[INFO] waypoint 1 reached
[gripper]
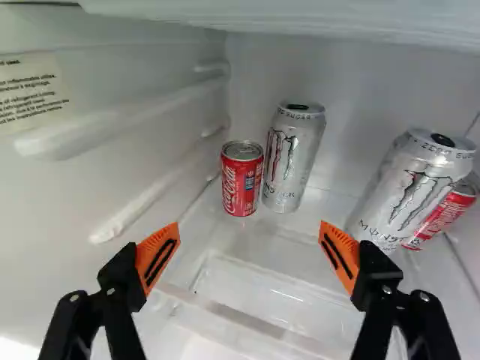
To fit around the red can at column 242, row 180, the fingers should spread 5.2 cm.
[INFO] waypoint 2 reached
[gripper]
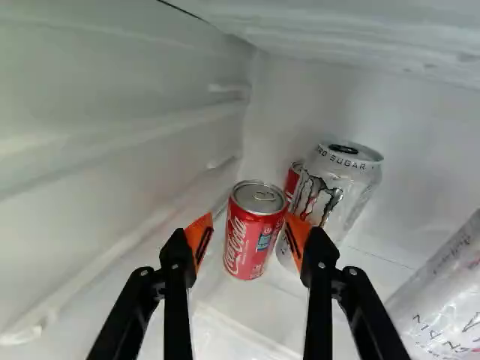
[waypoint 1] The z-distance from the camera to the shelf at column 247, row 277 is 36.8 cm.
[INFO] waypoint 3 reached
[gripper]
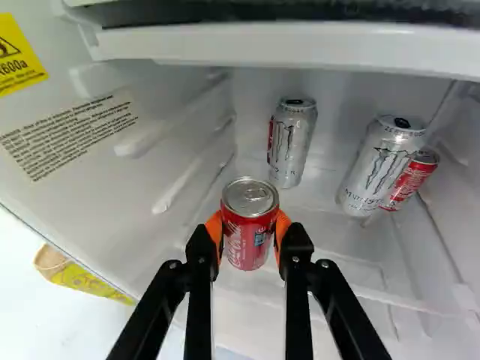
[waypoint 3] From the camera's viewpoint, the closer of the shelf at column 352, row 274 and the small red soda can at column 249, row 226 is the small red soda can.
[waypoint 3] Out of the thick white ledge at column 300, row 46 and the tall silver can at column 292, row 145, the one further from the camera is the tall silver can.
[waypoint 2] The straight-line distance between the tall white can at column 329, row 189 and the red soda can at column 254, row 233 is 7.3 cm.
